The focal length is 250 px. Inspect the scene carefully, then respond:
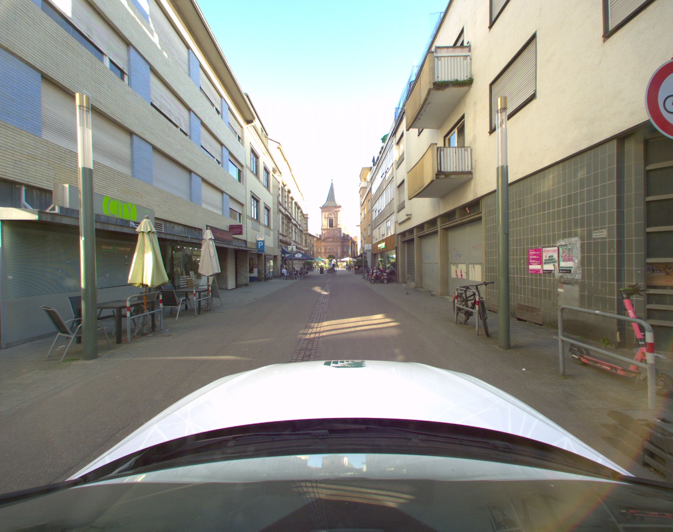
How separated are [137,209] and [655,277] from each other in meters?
11.7

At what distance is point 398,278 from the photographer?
759 inches

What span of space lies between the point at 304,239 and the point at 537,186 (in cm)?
5259

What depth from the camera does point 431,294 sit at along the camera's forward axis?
38.4ft

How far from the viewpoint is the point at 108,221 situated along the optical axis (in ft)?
23.7

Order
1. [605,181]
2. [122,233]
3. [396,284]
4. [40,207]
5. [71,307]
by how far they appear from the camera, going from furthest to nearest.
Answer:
[396,284], [122,233], [71,307], [40,207], [605,181]

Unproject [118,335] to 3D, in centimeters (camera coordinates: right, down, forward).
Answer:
(-439, 138, 497)

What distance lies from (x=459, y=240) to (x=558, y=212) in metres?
5.25

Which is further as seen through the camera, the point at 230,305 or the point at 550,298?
the point at 230,305

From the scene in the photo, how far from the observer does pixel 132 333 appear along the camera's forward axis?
592 cm

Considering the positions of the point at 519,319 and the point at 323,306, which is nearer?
the point at 519,319

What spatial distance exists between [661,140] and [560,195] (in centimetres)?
437

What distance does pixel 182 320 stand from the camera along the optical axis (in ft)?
23.7

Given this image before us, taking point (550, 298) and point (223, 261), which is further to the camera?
point (223, 261)

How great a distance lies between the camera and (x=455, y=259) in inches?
436

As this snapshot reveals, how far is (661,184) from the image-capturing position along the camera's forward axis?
4.14m

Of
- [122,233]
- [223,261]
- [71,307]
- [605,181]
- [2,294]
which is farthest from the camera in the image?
[223,261]

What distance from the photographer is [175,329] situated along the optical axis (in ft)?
20.5

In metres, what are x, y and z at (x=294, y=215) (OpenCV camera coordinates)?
(-7.91, -8.15, 42.70)

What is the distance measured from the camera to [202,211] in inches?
486

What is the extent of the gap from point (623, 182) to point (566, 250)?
1446 mm

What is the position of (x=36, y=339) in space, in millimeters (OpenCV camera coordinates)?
(-6424, 1556, 5305)

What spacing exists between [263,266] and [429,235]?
1539 centimetres
